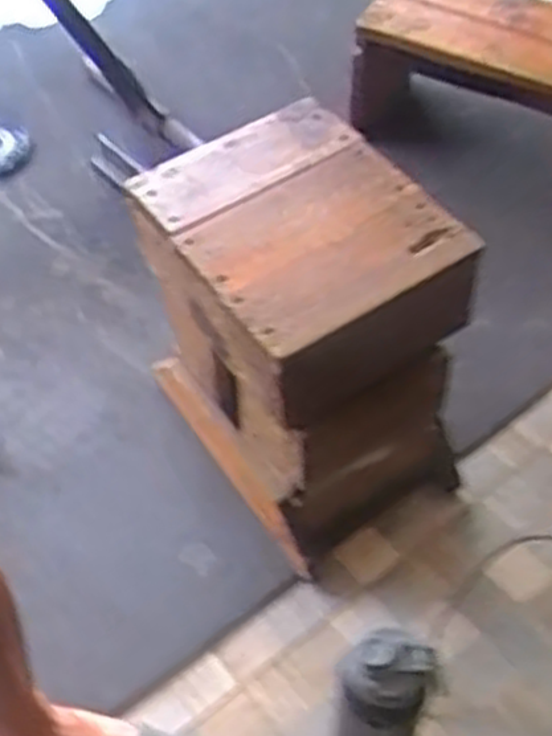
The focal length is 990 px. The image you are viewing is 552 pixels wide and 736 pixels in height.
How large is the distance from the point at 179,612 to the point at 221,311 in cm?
43.6

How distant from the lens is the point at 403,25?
5.016 feet

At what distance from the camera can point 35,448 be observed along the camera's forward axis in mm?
1404

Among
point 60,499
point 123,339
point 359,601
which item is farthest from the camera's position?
point 123,339

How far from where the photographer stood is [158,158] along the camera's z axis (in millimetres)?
1710

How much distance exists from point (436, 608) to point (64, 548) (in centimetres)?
49.2

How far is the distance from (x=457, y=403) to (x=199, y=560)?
48.6 centimetres

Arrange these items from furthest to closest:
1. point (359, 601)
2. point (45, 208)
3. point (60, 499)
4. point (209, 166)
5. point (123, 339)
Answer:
point (45, 208), point (123, 339), point (60, 499), point (359, 601), point (209, 166)

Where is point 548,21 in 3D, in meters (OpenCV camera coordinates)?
(0.410, -0.521, 1.547)

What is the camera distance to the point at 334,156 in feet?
3.641

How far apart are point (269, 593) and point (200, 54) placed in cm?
108.4

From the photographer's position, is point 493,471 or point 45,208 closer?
point 493,471

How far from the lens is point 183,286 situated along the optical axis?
109.2 centimetres

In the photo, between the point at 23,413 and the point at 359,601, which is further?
the point at 23,413

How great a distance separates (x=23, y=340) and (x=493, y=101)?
80.1 centimetres

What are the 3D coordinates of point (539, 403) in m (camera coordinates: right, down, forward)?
(0.385, 0.053, 1.465)

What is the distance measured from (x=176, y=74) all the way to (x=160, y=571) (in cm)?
100.9

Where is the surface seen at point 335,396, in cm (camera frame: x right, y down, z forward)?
(7.1, 3.5, 118.1)

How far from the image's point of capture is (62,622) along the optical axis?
48.61 inches

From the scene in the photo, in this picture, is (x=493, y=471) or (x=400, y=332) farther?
(x=493, y=471)

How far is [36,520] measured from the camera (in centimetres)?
132.4

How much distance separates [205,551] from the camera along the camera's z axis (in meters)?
1.291

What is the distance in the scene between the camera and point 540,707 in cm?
115.9
